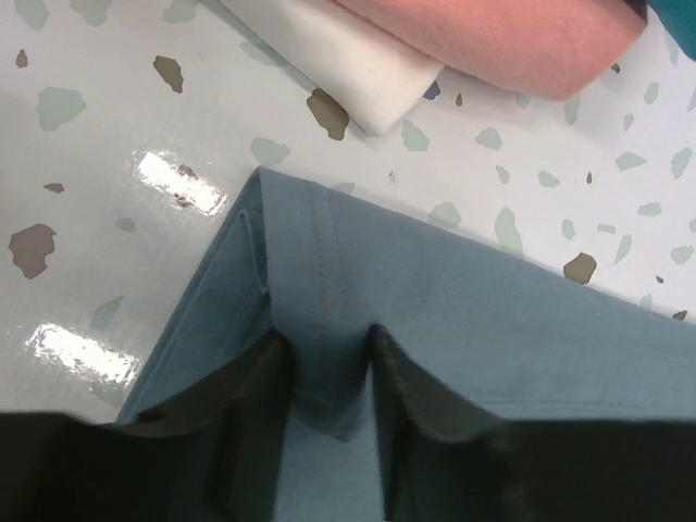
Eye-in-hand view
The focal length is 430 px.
So how far is the point at [145, 386] from the point at [321, 294], in millimetres? Tell me briefly.
Somewhere around 67 millimeters.
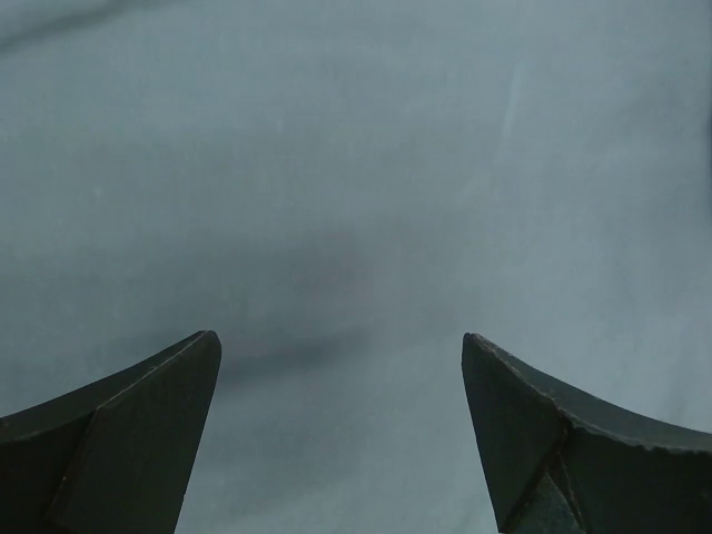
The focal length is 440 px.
So how far is the point at [45, 124] from the point at [533, 480], in millimetres? Tell me briefly.
Somewhere around 192 millimeters.
